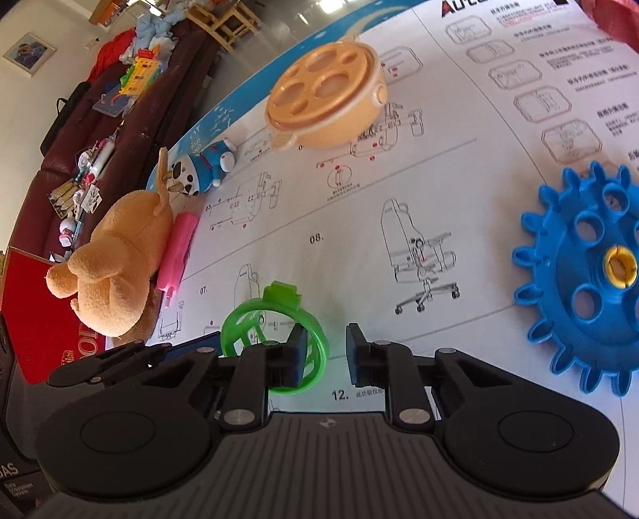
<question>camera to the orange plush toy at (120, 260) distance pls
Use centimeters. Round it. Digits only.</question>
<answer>23</answer>
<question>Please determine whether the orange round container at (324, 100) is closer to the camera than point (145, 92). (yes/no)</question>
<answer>yes</answer>
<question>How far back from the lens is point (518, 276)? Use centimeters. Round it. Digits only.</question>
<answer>13</answer>
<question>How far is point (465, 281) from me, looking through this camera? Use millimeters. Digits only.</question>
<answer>150</answer>
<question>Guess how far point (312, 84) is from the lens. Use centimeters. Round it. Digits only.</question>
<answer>20</answer>
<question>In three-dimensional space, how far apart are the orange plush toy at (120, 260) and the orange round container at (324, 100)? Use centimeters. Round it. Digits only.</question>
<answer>23</answer>
